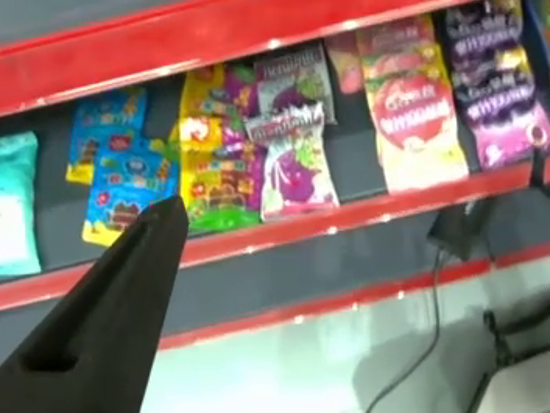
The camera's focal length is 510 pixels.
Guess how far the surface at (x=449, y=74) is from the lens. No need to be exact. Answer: 71 centimeters
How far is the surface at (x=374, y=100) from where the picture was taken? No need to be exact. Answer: 69 centimeters
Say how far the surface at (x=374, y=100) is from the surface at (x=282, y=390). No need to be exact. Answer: 70 centimeters
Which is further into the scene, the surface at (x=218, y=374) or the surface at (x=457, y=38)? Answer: the surface at (x=218, y=374)
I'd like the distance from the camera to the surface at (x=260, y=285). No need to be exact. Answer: 109 centimeters
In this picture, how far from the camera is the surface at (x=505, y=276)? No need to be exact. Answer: 106 centimeters
